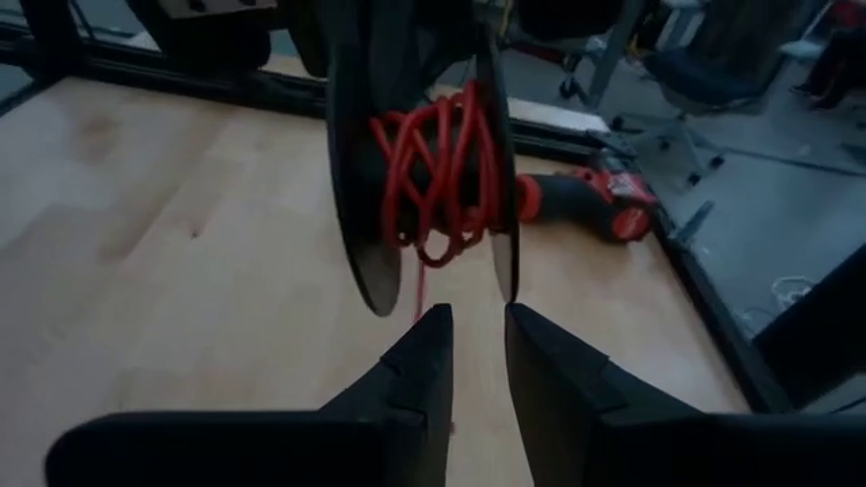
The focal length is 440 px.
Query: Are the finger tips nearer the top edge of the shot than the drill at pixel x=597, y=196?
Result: No.
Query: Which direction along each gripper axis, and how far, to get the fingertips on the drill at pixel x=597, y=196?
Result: The gripper should go 16.2 centimetres to the right, 6.1 centimetres down and 36.5 centimetres forward.
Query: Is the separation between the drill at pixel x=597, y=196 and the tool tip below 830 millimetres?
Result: Yes
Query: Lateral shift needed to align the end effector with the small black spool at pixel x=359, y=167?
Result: 2.8 centimetres to the left, approximately.
